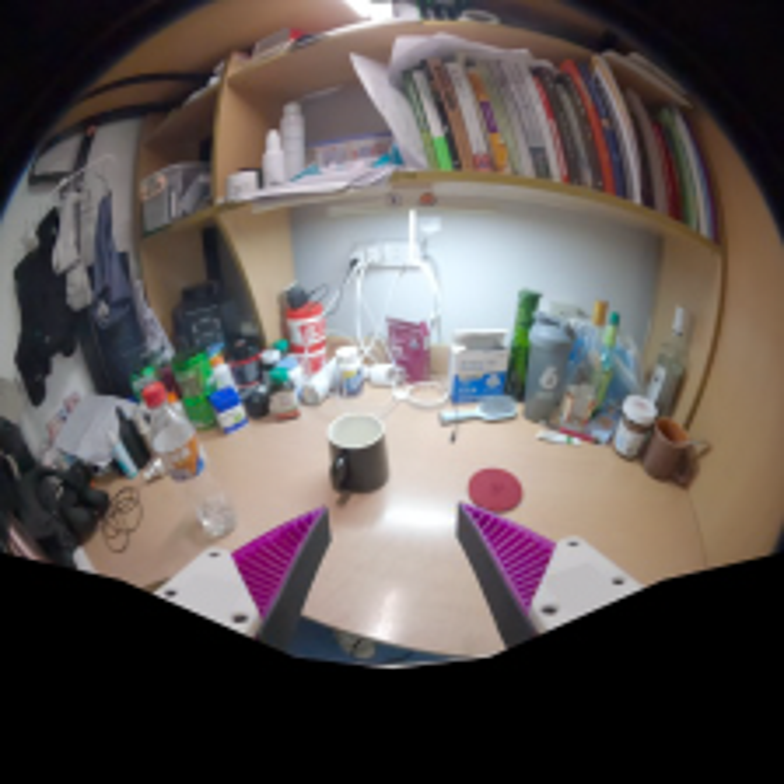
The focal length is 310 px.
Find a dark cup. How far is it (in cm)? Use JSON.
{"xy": [358, 449], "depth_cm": 43.4}
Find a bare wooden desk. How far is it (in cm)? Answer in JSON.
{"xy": [393, 526], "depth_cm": 42.3}
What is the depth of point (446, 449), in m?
0.570
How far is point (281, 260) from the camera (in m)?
0.725
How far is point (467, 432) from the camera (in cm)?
61.1
